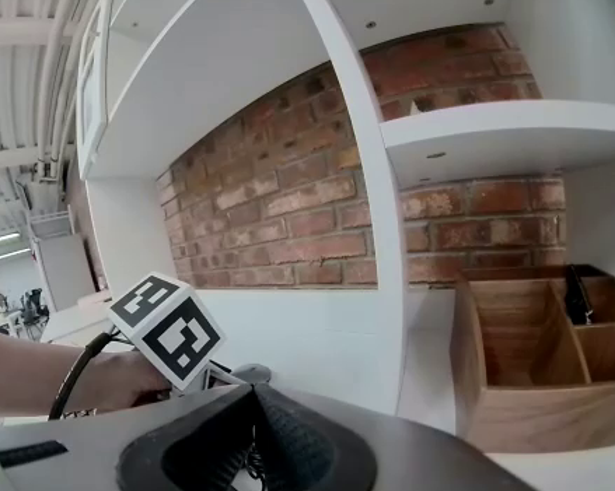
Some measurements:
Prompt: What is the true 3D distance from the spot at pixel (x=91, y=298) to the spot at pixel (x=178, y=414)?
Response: 215.4 centimetres

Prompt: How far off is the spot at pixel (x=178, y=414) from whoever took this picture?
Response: 5.3 centimetres

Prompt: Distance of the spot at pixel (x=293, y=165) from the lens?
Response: 48.6 centimetres

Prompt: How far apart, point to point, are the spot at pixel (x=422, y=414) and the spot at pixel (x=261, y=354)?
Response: 26.5 centimetres

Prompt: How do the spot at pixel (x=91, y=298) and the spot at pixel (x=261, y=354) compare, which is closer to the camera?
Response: the spot at pixel (x=261, y=354)

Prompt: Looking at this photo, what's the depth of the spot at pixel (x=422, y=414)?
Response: 16.6 centimetres

